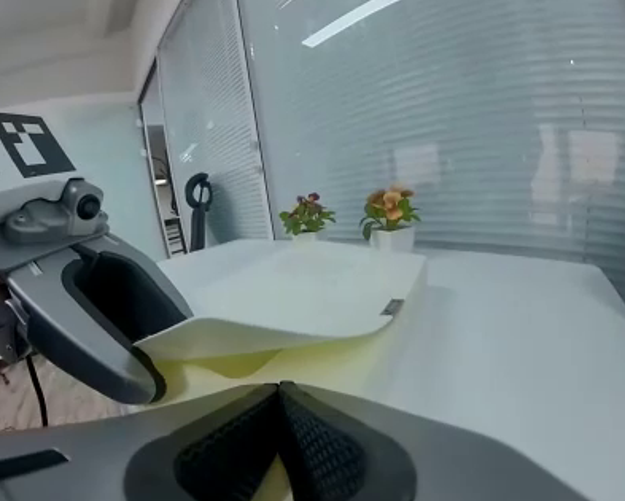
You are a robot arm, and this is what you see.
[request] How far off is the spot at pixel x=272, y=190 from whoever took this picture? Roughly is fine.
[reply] 88 cm
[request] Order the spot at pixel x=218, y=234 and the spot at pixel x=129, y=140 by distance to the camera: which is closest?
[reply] the spot at pixel x=218, y=234
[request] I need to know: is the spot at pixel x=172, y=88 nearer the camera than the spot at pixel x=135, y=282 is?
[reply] no
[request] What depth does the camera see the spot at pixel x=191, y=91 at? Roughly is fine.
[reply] 112 cm
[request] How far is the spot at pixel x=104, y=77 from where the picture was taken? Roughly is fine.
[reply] 166 cm
